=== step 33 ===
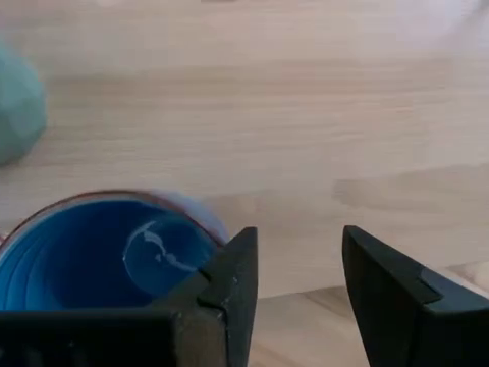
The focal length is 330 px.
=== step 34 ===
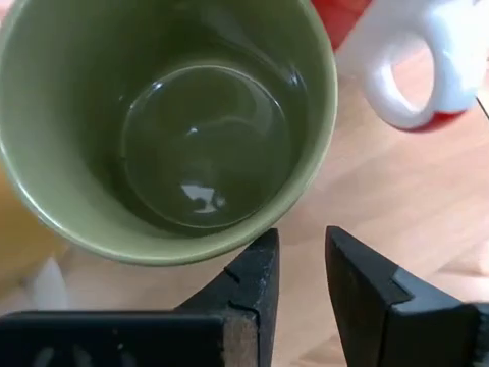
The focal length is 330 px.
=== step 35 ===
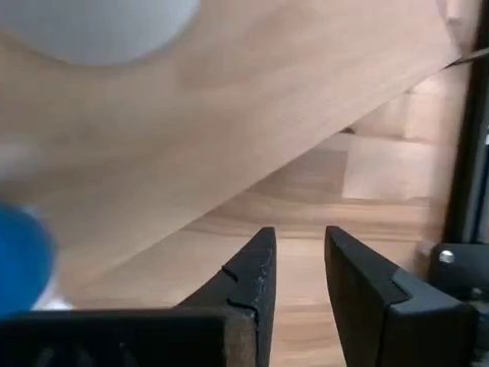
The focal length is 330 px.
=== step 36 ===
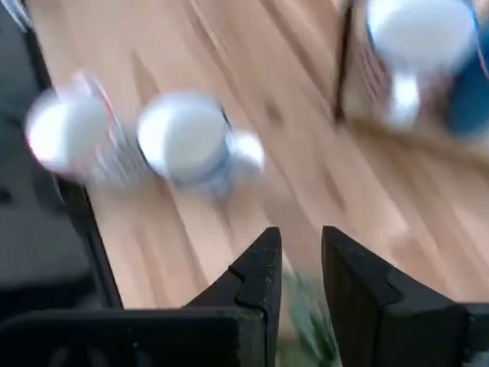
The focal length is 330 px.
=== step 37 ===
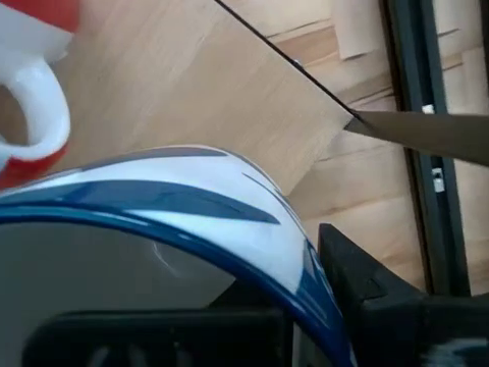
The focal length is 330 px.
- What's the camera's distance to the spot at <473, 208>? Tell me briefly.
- The scene depth at the spot at <473, 208> is 19.9 centimetres.
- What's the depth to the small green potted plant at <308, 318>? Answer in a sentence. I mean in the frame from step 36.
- Judging by eye, the small green potted plant at <308, 318> is 33.0 centimetres from the camera.
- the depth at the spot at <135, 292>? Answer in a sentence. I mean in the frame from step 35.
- Along the camera's viewing axis, the spot at <135, 292> is 22.5 centimetres out.
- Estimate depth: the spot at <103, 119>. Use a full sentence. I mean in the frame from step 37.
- The camera's distance to the spot at <103, 119> comes out to 16.3 centimetres.
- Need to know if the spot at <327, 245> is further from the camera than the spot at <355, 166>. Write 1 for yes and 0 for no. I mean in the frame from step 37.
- 0
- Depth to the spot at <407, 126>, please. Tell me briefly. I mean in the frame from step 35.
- The spot at <407, 126> is at a depth of 23.0 centimetres.
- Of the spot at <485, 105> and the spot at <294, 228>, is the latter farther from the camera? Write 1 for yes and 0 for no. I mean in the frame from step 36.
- 1
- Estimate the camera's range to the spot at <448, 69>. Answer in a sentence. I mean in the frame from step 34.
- The image puts the spot at <448, 69> at a depth of 9.6 centimetres.
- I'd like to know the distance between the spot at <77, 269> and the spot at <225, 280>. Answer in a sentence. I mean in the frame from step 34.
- The spot at <77, 269> and the spot at <225, 280> sit about 13.9 centimetres from each other.
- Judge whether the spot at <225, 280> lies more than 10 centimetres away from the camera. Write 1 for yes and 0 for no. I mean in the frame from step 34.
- 0
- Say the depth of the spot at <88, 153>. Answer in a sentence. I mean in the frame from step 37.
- The distance between the lens and the spot at <88, 153> is 16.6 centimetres.
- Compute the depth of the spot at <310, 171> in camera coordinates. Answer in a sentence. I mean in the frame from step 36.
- Along the camera's viewing axis, the spot at <310, 171> is 38.1 centimetres out.
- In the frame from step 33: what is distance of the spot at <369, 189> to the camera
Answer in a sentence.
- The estimated depth of the spot at <369, 189> from the camera is 22.3 centimetres.
